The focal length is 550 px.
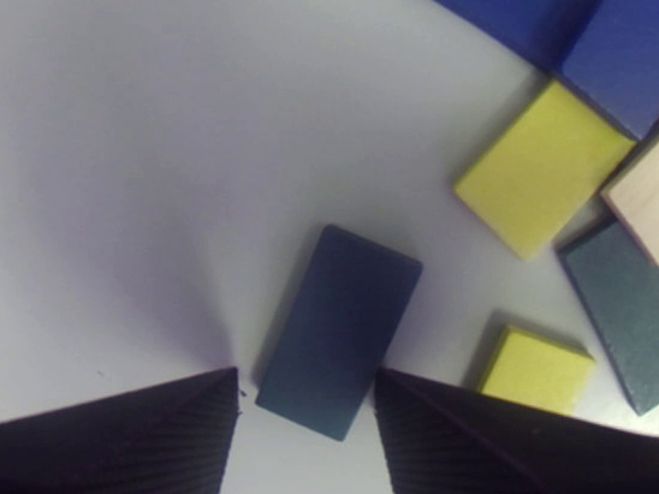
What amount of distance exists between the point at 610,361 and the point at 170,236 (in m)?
0.100

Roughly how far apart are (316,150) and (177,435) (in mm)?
64

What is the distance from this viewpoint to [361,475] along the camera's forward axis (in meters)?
0.121

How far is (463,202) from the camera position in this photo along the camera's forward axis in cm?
10.4

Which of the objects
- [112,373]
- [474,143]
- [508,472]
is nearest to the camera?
[508,472]

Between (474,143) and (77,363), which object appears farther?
(77,363)

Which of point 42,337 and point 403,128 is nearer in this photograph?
point 403,128

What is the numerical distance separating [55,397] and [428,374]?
0.097 metres

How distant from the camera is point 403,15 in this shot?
10.5 cm

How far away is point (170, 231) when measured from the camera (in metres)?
0.120

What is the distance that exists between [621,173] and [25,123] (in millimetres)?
137

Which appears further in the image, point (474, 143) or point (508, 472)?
point (474, 143)

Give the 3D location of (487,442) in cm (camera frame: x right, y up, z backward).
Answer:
(2.5, -3.1, -8.1)

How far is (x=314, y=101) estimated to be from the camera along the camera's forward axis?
4.36 inches

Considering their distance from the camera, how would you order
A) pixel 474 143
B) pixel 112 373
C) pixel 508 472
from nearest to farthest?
pixel 508 472 < pixel 474 143 < pixel 112 373

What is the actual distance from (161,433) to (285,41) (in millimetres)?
82

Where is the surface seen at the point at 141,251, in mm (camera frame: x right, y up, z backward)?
(-43, -1, -122)

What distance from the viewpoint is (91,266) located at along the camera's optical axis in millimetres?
124

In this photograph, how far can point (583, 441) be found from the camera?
7.9 cm

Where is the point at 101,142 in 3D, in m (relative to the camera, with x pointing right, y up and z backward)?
(-0.053, 0.024, -0.120)

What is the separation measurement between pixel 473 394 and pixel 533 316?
0.021 m

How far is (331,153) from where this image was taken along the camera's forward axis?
0.366 feet

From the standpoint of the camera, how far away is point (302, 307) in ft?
0.379
